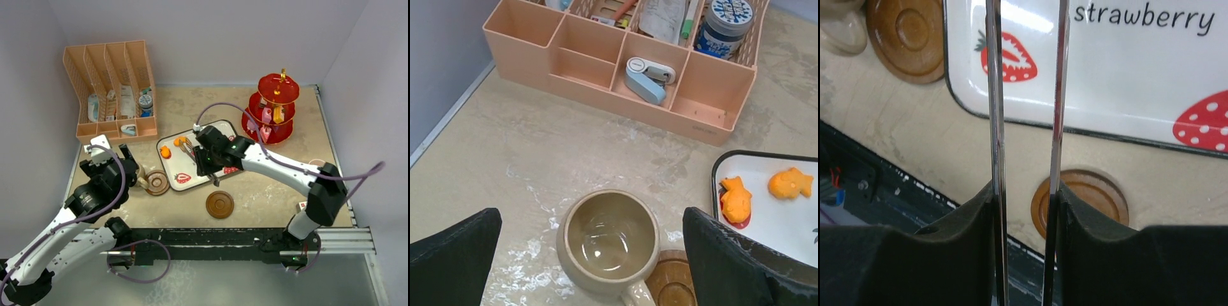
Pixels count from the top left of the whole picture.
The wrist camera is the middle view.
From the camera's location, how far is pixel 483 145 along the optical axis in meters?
0.41

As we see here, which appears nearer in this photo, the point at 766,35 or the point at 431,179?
the point at 431,179

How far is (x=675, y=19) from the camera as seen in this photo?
1.666 ft

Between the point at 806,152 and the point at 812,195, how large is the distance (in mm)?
66

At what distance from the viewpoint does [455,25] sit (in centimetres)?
43.4

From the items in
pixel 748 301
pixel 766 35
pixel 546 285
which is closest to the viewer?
pixel 748 301

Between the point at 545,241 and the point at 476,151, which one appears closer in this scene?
the point at 545,241

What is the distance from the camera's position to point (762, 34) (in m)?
0.54

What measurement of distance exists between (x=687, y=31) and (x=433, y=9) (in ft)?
1.16

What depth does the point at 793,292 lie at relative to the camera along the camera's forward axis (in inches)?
2.44

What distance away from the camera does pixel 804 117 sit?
1.558ft

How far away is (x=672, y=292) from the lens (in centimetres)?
34.6

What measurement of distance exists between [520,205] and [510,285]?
0.09m

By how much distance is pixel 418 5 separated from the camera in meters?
0.37

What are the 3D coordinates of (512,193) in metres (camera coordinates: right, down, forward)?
(-0.123, 0.048, 0.385)

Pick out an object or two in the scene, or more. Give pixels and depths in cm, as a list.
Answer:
- tan ceramic mug (608,242): 35.8 cm
- orange fish-shaped sweet (735,199): 38.4 cm

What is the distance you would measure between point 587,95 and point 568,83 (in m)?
0.03

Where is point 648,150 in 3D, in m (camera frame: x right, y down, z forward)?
(0.046, -0.004, 0.427)
